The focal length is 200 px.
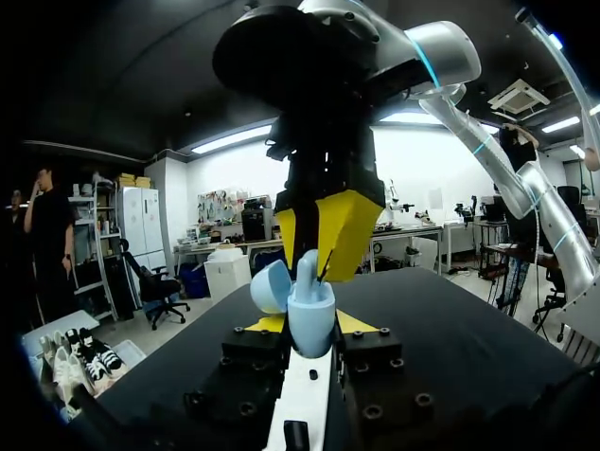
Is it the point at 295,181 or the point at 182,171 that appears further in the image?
the point at 182,171

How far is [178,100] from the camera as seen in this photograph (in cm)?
254.1

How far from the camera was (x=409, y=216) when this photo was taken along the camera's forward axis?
2501mm

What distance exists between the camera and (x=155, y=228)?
282.1 centimetres

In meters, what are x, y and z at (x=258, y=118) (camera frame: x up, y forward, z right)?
(1.711, 2.844, -0.683)

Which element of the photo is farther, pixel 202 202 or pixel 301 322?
pixel 202 202

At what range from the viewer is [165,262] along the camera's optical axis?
290.9cm

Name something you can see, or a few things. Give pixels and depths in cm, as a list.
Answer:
- pale blue earbud (308,265): 8.8 cm
- case (310,305): 8.9 cm

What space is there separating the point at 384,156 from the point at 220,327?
3.279 meters

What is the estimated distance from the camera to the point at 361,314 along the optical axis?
1.266 feet

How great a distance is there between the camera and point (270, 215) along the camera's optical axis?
2951 mm

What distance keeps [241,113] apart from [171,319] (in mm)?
3231

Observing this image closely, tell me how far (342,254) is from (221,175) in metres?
3.836

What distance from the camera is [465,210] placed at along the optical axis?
2162mm

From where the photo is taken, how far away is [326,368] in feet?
0.743

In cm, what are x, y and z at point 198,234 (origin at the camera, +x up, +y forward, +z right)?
(-14.5, 339.6, -190.7)

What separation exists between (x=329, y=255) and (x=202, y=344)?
1.260ft

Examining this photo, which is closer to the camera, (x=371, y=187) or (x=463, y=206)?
(x=371, y=187)
